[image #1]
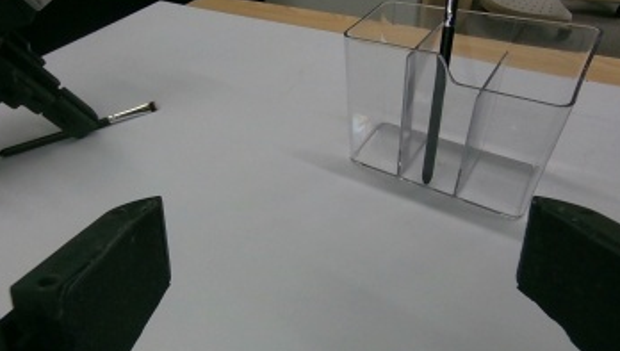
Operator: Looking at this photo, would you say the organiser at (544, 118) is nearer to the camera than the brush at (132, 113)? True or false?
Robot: True.
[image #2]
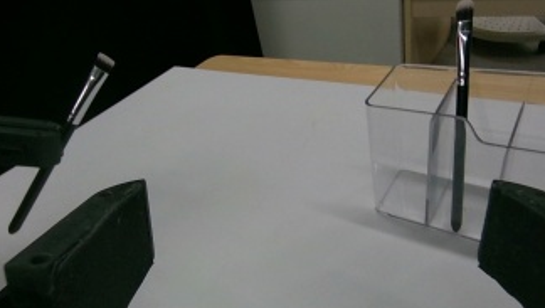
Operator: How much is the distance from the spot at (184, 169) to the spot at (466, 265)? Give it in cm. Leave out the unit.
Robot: 29.0
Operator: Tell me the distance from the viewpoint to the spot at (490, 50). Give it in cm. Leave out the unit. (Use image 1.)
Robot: 24.9
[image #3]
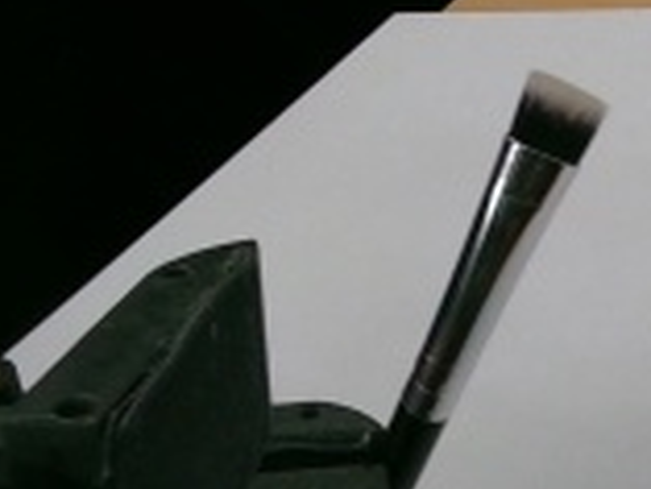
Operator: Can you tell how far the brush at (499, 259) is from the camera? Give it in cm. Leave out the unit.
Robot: 11.1
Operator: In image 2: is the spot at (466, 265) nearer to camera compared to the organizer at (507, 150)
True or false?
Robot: False.
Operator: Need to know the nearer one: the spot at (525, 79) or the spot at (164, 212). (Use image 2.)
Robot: spot at (525, 79)
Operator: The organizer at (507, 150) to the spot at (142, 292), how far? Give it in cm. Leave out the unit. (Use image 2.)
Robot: 26.9
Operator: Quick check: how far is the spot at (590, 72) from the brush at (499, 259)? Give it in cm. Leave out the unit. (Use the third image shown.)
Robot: 36.1
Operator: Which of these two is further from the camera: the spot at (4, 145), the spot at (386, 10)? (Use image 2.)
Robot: spot at (386, 10)
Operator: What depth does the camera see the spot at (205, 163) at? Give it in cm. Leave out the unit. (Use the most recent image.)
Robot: 147.1
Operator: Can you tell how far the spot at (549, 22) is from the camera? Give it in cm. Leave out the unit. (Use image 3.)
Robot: 50.9
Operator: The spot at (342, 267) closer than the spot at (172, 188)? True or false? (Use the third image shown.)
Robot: True.
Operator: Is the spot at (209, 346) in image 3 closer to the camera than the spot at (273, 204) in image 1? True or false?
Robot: True.
